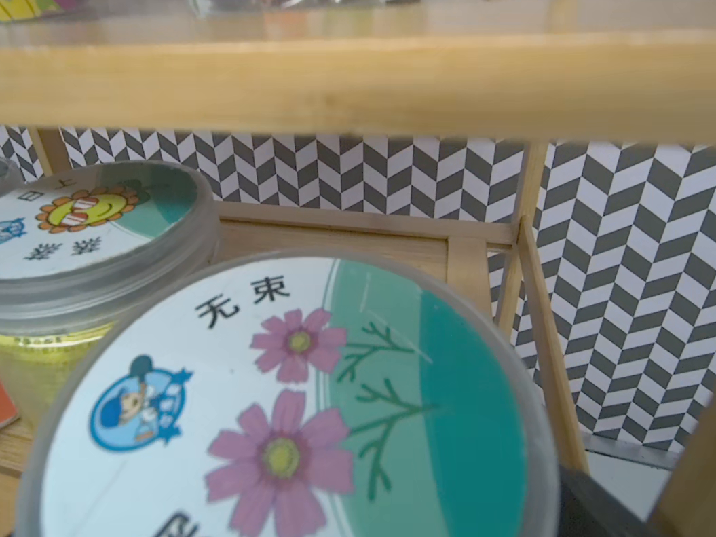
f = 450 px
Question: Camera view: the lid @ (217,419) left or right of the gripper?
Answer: Left

